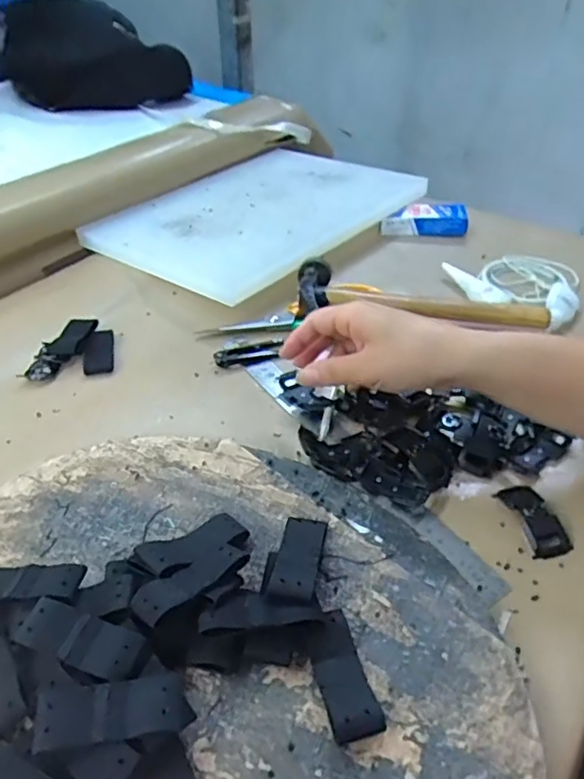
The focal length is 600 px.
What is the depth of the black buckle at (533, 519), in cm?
39.5
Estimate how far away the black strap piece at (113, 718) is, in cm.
27.6
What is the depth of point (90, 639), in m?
0.30
